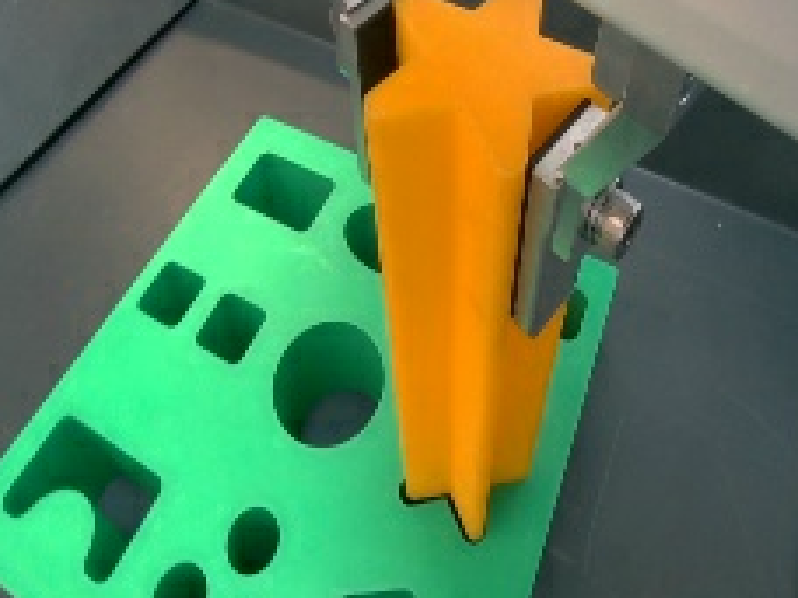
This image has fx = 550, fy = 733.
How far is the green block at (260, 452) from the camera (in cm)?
25.2
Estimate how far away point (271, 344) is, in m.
0.271
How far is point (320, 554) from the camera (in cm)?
22.5
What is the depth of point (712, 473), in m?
0.291
